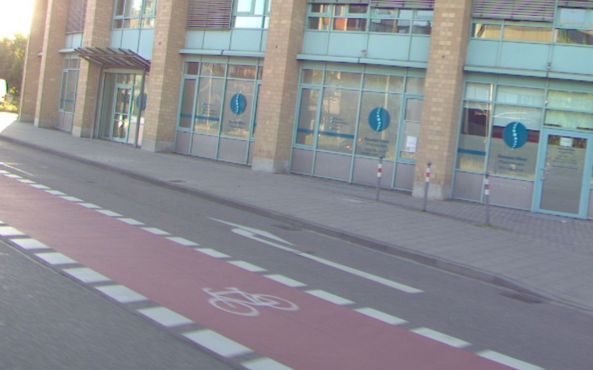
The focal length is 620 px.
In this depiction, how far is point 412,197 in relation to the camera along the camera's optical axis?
1673 centimetres

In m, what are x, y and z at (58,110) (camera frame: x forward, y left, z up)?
(31.46, 11.12, 3.43)

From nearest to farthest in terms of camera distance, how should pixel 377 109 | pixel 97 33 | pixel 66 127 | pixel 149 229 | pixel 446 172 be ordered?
pixel 149 229 → pixel 446 172 → pixel 377 109 → pixel 97 33 → pixel 66 127

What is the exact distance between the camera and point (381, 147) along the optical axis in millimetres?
17884

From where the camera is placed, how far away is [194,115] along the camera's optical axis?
74.0 ft

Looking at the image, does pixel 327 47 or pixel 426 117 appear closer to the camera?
pixel 426 117

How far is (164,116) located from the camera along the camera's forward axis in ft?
74.8

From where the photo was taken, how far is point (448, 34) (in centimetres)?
1610

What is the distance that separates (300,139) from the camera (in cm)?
1975

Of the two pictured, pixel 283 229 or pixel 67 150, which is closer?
pixel 283 229

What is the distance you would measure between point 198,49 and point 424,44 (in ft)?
29.0

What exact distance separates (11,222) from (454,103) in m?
11.2

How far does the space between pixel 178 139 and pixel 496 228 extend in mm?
14072

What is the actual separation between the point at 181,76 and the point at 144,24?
12.0 feet

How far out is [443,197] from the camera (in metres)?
16.3

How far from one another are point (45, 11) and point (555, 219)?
30.5 meters

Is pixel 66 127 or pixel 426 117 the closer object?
pixel 426 117

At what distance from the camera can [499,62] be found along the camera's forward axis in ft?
53.1

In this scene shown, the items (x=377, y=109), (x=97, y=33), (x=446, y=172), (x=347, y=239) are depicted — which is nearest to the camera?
(x=347, y=239)

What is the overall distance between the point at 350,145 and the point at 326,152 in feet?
2.67

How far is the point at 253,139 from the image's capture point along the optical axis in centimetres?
2077

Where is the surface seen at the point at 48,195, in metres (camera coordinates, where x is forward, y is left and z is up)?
(11.33, 4.13, -0.15)

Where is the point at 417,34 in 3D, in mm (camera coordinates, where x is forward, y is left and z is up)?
(17726, -3577, 4290)
